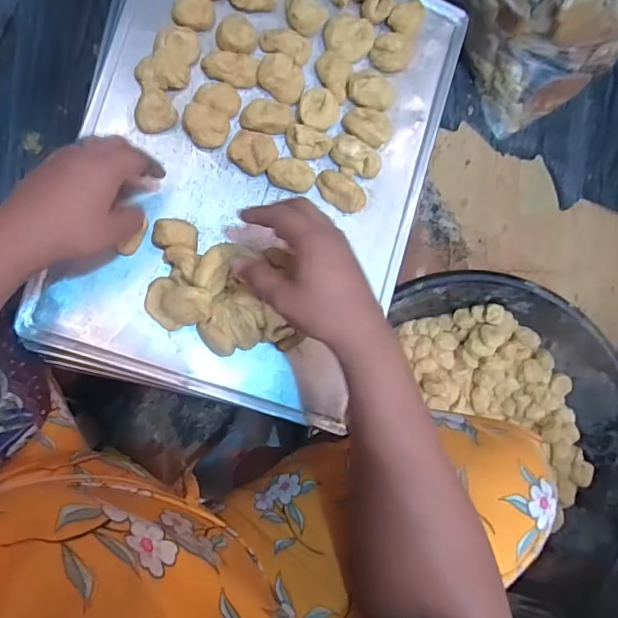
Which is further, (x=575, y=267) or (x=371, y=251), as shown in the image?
(x=575, y=267)

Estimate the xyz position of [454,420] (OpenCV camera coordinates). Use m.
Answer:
(0.127, 0.103, 0.454)

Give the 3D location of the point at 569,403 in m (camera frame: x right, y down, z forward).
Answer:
(0.436, 0.164, 0.888)

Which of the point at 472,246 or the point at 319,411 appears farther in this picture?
the point at 472,246

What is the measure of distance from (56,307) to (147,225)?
0.110 m

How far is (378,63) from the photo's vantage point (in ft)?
1.606

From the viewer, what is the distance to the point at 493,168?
3.166 feet

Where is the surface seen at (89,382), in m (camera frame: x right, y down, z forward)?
(-0.360, 0.119, 0.719)

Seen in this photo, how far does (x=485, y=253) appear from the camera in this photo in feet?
3.137

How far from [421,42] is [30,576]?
0.554 metres

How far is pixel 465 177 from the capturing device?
950 mm

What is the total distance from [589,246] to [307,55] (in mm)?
787

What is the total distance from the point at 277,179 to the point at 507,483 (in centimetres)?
32.8

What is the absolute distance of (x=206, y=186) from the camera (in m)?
0.440

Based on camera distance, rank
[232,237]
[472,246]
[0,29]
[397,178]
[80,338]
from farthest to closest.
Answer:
[472,246], [0,29], [397,178], [232,237], [80,338]

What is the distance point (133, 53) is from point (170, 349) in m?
0.278

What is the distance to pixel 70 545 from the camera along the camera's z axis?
0.697 ft

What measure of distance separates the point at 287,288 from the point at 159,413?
0.521 meters

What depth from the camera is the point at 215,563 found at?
10.59 inches

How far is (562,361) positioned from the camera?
0.878 metres

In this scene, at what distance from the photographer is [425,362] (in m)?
0.854

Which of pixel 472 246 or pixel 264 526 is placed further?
pixel 472 246

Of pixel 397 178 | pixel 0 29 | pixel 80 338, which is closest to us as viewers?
pixel 80 338
